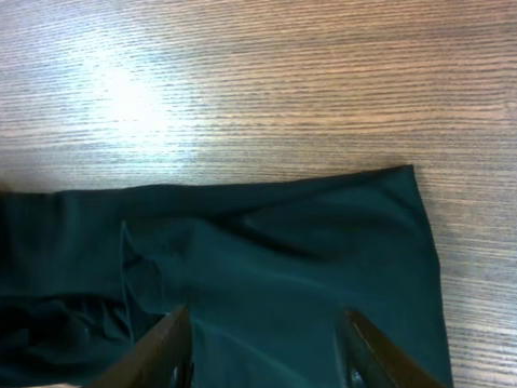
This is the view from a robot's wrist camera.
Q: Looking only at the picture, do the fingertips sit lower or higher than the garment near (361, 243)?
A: Lower.
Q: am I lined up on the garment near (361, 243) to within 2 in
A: No.
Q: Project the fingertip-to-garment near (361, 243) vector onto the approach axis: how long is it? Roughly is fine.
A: 4 in.
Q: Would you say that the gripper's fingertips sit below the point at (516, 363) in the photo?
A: No.
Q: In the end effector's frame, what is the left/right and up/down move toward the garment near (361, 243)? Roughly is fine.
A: Right 2 in, down 2 in.
